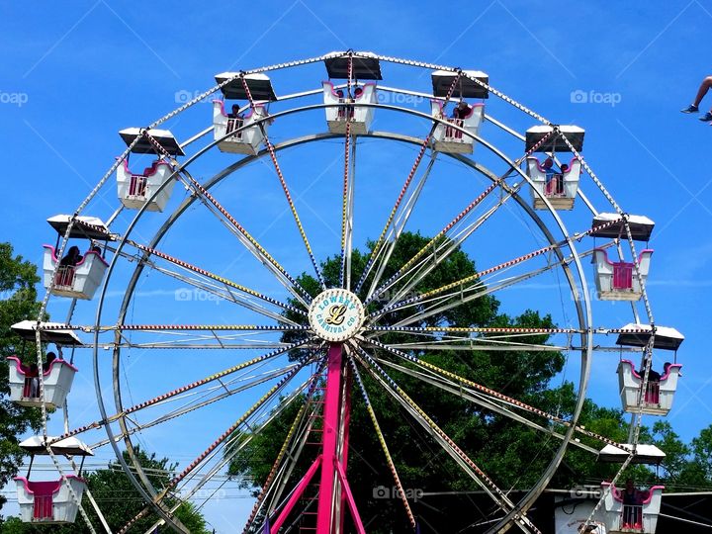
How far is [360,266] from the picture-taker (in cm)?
4394

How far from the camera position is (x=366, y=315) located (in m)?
24.7

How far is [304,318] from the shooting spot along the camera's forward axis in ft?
140

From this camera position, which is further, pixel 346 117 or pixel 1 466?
pixel 1 466

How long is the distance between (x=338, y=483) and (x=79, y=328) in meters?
6.83

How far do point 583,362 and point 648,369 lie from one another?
1.48m

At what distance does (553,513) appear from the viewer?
112 feet

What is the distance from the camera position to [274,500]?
2401 centimetres

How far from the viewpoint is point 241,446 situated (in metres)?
23.6

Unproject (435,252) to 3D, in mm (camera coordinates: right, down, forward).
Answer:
(1765, -318, 24641)

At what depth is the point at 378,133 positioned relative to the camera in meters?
26.4

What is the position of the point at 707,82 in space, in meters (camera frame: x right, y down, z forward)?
(6.90, -3.62, 21.71)

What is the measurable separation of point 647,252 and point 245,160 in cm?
961

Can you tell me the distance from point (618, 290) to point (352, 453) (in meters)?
16.1

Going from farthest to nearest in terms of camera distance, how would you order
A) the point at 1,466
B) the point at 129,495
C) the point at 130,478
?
the point at 129,495 > the point at 1,466 > the point at 130,478

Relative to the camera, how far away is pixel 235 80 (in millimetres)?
27081

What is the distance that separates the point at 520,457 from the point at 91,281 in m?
18.3

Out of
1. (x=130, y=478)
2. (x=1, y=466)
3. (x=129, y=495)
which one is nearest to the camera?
(x=130, y=478)

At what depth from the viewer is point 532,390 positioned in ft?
138

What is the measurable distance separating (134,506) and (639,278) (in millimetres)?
32658

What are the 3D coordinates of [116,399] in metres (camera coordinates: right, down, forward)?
(-5.22, 2.87, 24.35)

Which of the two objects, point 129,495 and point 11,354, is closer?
point 11,354

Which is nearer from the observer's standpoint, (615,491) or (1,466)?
(615,491)
